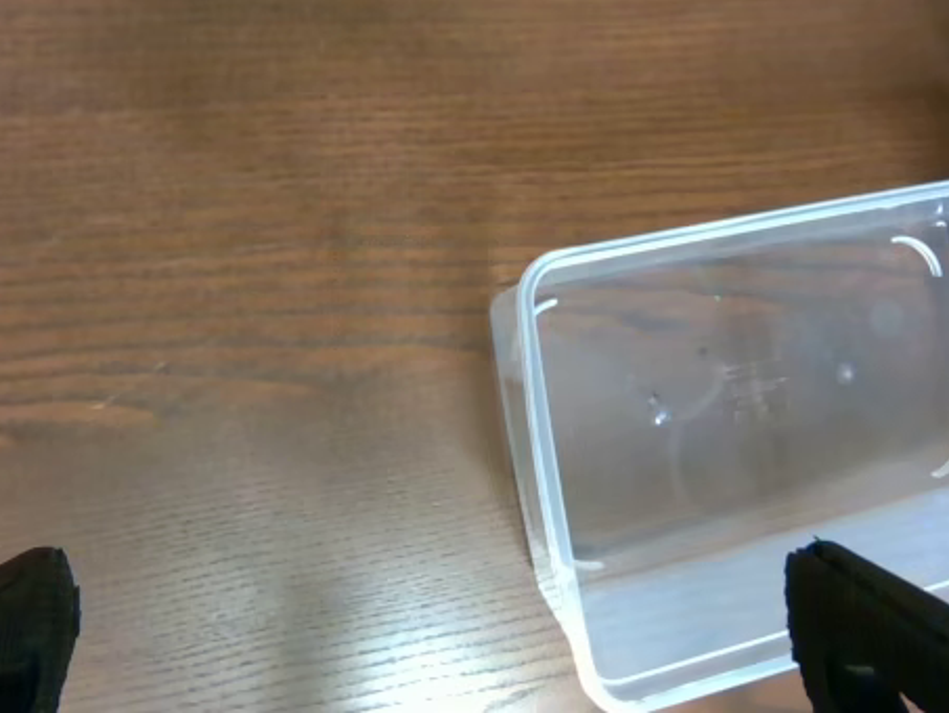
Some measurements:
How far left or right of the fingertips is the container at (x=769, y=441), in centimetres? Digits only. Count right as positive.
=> 18.4
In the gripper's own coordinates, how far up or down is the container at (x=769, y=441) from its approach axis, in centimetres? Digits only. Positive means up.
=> -16.0
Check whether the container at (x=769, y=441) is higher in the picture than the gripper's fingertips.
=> yes
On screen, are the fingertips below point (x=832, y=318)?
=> yes
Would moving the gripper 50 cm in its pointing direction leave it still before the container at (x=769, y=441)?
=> no
